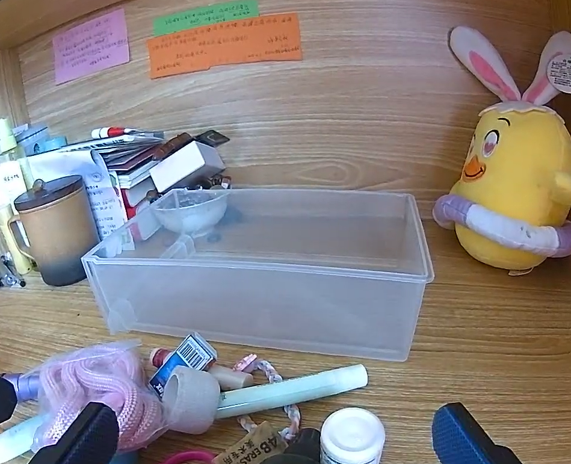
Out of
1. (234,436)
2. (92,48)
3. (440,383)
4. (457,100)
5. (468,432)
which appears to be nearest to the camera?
(468,432)

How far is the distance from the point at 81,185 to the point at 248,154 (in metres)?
0.219

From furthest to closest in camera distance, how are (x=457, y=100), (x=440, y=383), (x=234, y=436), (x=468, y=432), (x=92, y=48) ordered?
1. (x=92, y=48)
2. (x=457, y=100)
3. (x=440, y=383)
4. (x=234, y=436)
5. (x=468, y=432)

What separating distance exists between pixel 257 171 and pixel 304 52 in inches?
6.84

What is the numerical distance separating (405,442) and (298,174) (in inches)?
14.55

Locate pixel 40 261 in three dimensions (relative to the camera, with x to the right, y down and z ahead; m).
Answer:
(-0.288, 0.022, 0.369)

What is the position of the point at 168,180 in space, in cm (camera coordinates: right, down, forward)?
(-14.3, -6.7, 44.2)

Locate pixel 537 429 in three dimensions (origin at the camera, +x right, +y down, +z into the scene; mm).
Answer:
(165, 117, 173)

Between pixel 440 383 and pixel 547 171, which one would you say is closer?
pixel 440 383

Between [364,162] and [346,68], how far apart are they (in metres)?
0.123

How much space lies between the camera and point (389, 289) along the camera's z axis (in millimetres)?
222

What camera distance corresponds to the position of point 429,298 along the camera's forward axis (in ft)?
1.034

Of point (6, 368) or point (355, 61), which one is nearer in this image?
point (6, 368)

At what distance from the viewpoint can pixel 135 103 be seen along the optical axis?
49.1 cm

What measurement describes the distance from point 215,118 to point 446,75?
0.302 m

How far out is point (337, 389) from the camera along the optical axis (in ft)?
0.711

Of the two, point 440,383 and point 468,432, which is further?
point 440,383

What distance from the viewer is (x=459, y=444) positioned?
80mm

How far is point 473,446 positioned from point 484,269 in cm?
32.6

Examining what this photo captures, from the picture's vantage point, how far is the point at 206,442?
0.193 metres

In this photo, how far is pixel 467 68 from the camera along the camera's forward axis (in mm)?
388

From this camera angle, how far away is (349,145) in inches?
18.28

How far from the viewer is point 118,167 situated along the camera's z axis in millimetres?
411
